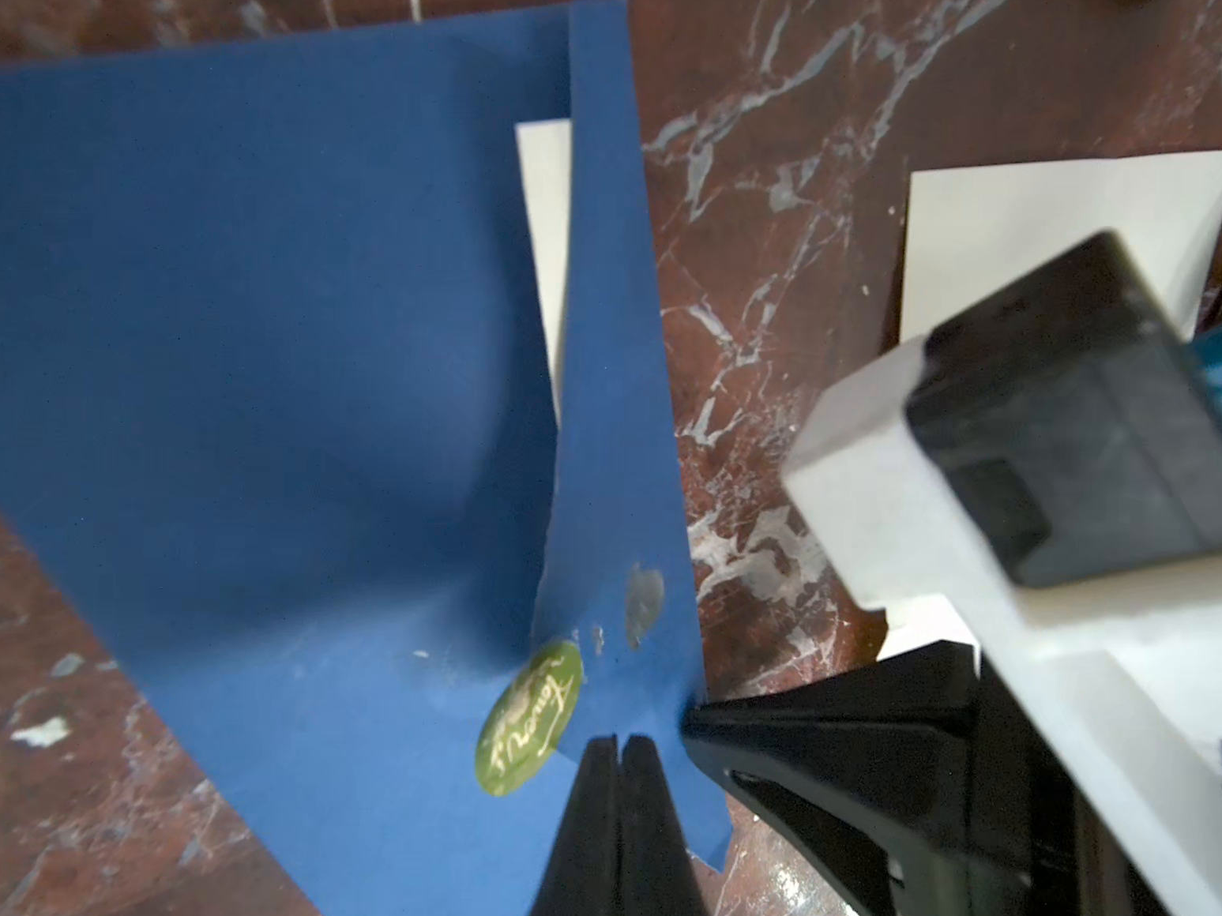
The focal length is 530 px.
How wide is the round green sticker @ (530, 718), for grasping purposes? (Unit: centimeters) 1.6 cm
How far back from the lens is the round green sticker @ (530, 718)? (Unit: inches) 4.4 in
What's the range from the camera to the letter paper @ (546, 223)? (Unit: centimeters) 9.8 cm
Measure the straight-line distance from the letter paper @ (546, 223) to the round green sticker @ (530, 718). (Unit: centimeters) 9.3 cm
